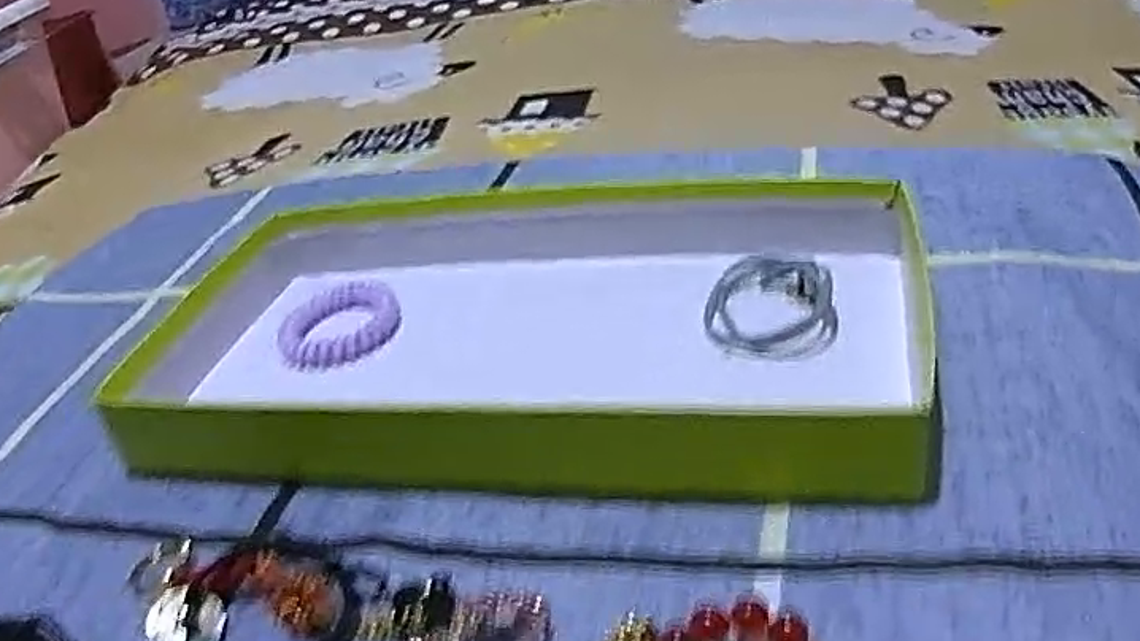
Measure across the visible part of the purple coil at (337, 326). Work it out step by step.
Physical size ≈ 5.1 cm
Opposite edges: (282, 354), (395, 298)
Size in the image = √((395 − 282)² + (354 − 298)²) = 126 px
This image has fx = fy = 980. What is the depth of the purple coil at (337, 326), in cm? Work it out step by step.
Distance = focal length × physical size / size in the image = 980 × 5.1 / 126 = 39.7 cm
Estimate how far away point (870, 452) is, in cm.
25.2
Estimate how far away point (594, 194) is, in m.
0.39
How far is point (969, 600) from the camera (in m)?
0.23
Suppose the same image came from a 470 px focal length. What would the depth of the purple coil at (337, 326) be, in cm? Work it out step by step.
Distance = focal length × physical size / size in the image = 470 × 5.1 / 126 = 19.0 cm
